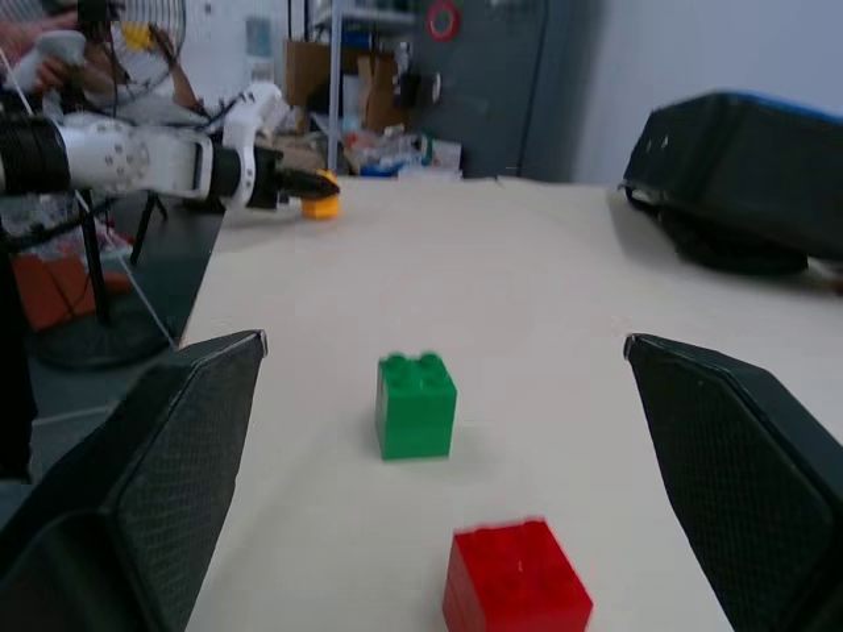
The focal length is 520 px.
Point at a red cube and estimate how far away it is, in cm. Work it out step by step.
Pixel: (514, 582)
Opposite edges: (448, 576), (576, 576)
Size in the image = 576 - 448 = 128 px
Physical size ~ 3.8 cm
Distance = focal length * physical size / size in the image = 520 * 3.8 / 128 = 15.4 cm
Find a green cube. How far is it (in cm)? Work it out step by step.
Pixel: (416, 391)
Opposite edges: (416, 358), (416, 457)
Size in the image = 457 - 358 = 99 px
Physical size ~ 4.5 cm
Distance = focal length * physical size / size in the image = 520 * 4.5 / 99 = 23.6 cm
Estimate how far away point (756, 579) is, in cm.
6.4
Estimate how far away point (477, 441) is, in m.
0.255
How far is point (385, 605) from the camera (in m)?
0.174
